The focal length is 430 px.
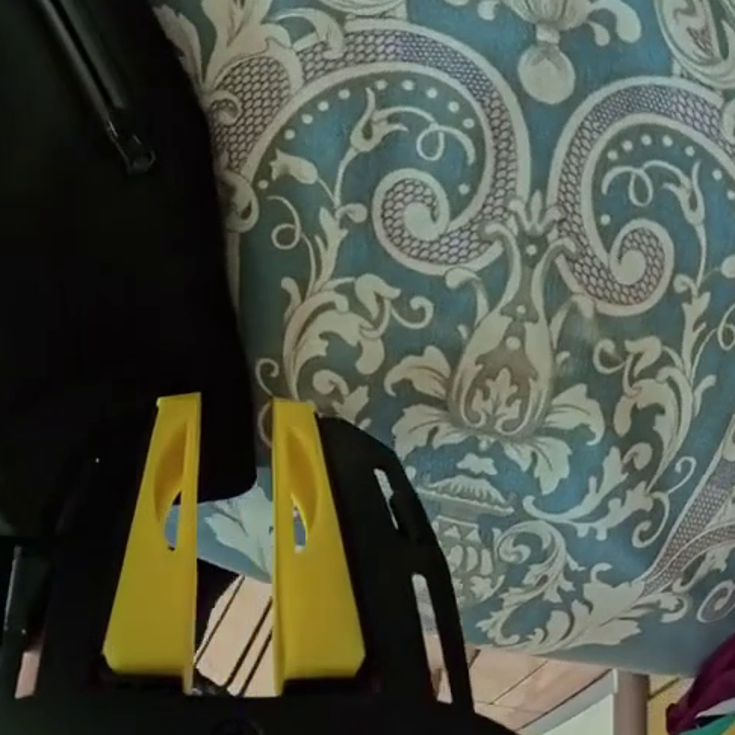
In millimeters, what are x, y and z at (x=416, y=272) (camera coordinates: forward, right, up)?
(139, 16, 30)

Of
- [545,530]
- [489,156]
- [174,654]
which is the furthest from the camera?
[545,530]

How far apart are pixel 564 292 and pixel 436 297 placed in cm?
4.1

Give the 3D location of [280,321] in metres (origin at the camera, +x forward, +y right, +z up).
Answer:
(0.154, -0.031, 0.017)

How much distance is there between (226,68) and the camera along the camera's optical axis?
11.6 cm

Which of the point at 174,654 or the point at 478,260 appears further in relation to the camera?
the point at 478,260

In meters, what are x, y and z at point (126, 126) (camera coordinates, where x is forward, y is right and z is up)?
(0.109, -0.070, 0.079)

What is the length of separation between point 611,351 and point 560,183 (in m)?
0.06

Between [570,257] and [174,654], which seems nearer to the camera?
[174,654]

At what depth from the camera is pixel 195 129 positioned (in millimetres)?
123

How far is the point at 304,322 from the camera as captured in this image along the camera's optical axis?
0.15 m

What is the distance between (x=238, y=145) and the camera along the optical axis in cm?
12.8

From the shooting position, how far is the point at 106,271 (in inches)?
4.91

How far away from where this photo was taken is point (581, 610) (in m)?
0.18

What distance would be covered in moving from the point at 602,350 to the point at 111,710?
156 millimetres

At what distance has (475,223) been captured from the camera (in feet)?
0.42

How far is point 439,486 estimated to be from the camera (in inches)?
6.74

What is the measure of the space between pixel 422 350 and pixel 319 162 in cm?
6.9

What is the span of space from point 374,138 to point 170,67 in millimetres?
71

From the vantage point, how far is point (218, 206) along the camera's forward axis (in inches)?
5.47

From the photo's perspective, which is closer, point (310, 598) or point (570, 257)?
point (310, 598)

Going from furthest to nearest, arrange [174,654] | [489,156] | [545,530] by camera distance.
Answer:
[545,530]
[489,156]
[174,654]

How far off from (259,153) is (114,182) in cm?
4.8
